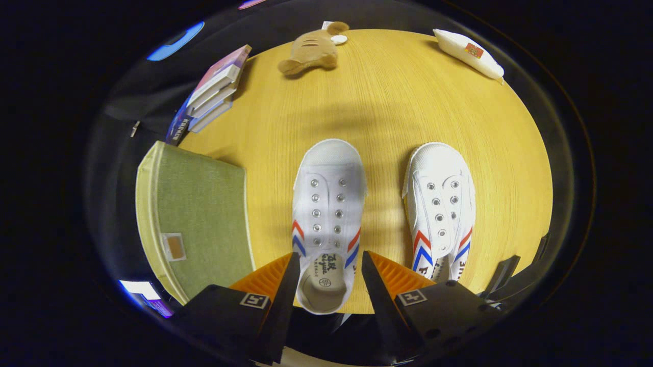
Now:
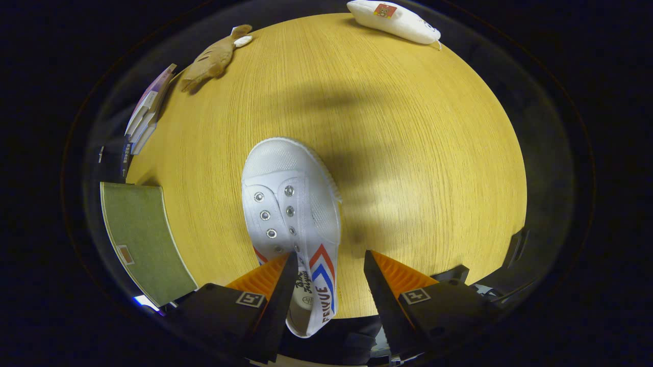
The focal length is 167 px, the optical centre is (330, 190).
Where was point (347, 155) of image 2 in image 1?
hidden
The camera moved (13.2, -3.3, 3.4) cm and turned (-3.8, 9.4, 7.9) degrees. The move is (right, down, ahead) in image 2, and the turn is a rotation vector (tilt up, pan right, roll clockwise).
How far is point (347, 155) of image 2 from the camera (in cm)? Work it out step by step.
Match in image 1: hidden, so can't triangulate
Depth by eye ~ 16.2 cm
